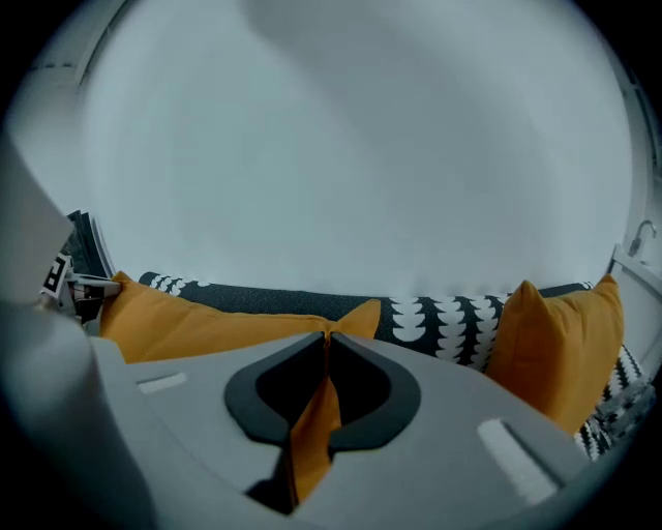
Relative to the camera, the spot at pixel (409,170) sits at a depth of 16.2 centimeters.
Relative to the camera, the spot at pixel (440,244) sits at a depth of 19.0 centimeters.
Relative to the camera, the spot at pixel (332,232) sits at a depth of 20.5 centimeters.
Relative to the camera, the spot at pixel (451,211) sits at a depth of 17.2 centimeters.
